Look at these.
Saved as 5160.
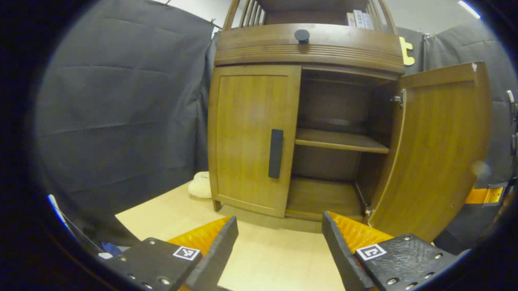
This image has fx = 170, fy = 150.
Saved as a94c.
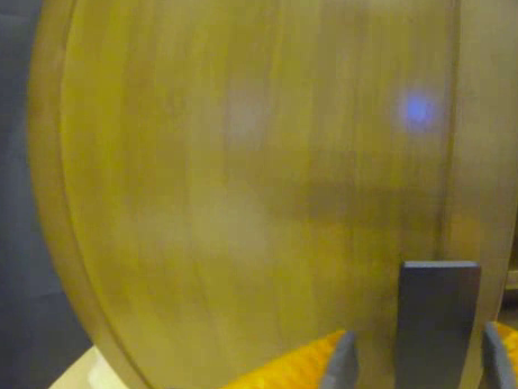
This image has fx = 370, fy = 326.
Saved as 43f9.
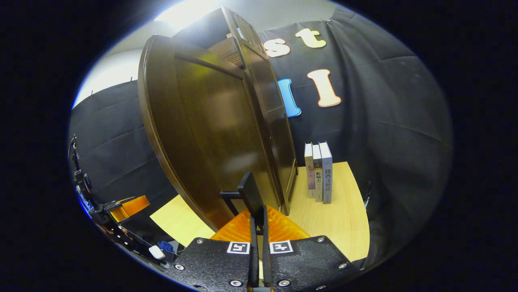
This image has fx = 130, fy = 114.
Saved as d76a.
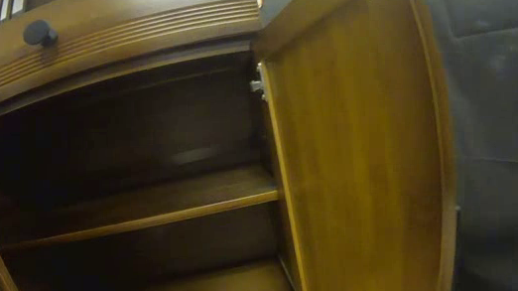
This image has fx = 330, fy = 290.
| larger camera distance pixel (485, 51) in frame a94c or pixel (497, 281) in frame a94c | pixel (497, 281) in frame a94c |
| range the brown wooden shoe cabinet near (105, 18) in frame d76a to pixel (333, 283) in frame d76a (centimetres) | 43 |
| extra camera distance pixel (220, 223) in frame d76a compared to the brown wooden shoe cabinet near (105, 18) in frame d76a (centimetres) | 41 |
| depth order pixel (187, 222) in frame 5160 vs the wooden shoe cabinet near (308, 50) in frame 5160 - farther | pixel (187, 222) in frame 5160 |
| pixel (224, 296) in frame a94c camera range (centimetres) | 18 |
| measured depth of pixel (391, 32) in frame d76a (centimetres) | 14 |
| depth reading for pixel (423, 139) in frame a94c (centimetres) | 13 |
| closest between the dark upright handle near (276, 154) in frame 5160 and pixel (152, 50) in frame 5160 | dark upright handle near (276, 154) in frame 5160 |
